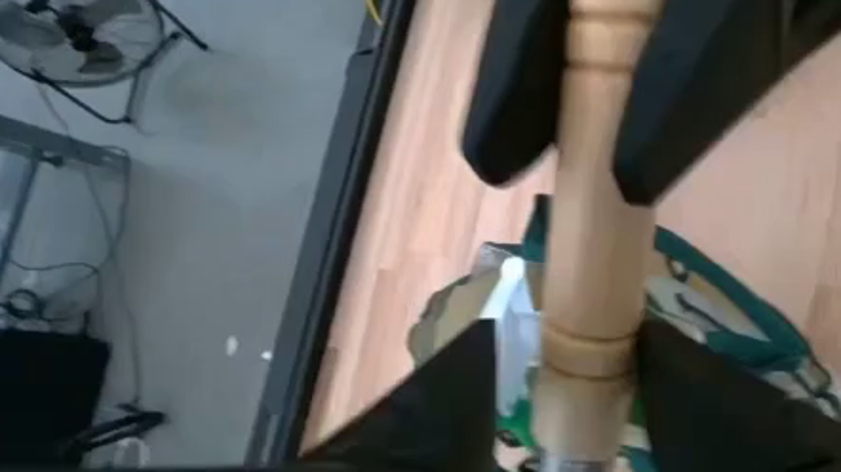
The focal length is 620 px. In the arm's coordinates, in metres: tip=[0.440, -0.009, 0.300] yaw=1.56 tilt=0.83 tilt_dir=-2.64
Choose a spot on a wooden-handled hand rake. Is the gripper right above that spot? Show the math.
Wooden-handled hand rake: at (590, 183)
Spot straight below the gripper: (572, 353)
Error right in the picture ≈ 0.014 m
Error up in the picture ≈ 0.019 m
Picture right, in the arm's axes = (cos(yaw), sin(yaw)) = (cos(1.56), sin(1.56)) = (0.011, 1.000)
Picture up, in the arm's axes = (-sin(yaw), cos(yaw)) = (-1.000, 0.011)
Move = error right × picture right + error up × picture up = 0.014 × (0.011, 1.000) + 0.019 × (-1.000, 0.011) = (-0.019, 0.014) m
New position = tip + move = (0.440, -0.009) + (-0.019, 0.014) = (0.421, 0.005) m
Distance to move = √((-0.019)² + 0.014²) = 0.024 m
Lined up (within 0.02 m)? 0.024 ≥ 0.02, so no
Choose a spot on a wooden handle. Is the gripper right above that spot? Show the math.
Wooden handle: at (581, 309)
Spot straight below the gripper: (572, 353)
Error right in the picture ≈ 0.008 m
Error up in the picture ≈ 0.004 m
Picture right, in the arm's axes = (cos(yaw), sin(yaw)) = (cos(1.56), sin(1.56)) = (0.011, 1.000)
Picture up, in the arm's axes = (-sin(yaw), cos(yaw)) = (-1.000, 0.011)
Move = error right × picture right + error up × picture up = 0.008 × (0.011, 1.000) + 0.004 × (-1.000, 0.011) = (-0.004, 0.008) m
New position = tip + move = (0.440, -0.009) + (-0.004, 0.008) = (0.436, -0.001) m
Distance to move = √((-0.004)² + 0.008²) = 0.009 m
Lined up (within 0.02 m)? 0.009 < 0.02, so yes
